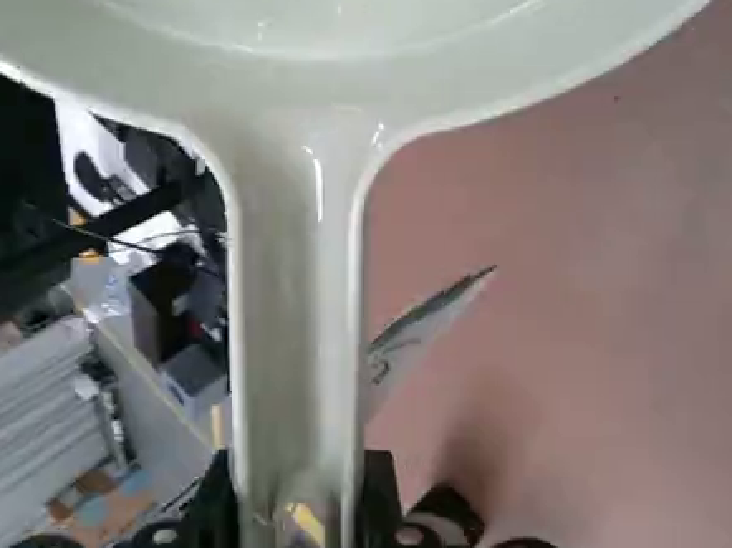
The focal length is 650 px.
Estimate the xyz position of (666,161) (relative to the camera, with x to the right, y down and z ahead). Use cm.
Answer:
(20.9, -7.8, 45.3)

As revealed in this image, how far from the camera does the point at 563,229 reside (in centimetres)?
54.3

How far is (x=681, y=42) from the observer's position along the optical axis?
40.7cm

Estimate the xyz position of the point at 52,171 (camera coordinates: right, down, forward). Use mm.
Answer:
(-473, -155, 946)

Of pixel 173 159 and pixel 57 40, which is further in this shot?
pixel 173 159

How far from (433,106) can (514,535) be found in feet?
2.687

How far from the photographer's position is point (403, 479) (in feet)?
3.238

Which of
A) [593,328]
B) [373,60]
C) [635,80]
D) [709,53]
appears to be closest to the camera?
[373,60]

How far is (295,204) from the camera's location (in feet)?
0.482

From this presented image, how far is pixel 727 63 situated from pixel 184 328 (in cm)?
84.6

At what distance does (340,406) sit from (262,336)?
0.024 meters

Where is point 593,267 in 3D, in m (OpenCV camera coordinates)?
(0.189, -0.005, 0.541)

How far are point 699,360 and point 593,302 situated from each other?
3.63 inches

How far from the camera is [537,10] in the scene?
0.161 metres

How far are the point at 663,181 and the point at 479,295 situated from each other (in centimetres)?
23.4

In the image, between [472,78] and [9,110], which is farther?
[9,110]

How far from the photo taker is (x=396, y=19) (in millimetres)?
169

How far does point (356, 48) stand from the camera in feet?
0.559

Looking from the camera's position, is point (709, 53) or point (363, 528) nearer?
point (363, 528)

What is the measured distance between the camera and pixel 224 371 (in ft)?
3.442

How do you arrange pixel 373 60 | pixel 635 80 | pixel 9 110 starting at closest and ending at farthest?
pixel 373 60
pixel 635 80
pixel 9 110

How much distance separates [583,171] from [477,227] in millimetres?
130

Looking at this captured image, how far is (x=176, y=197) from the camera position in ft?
3.068
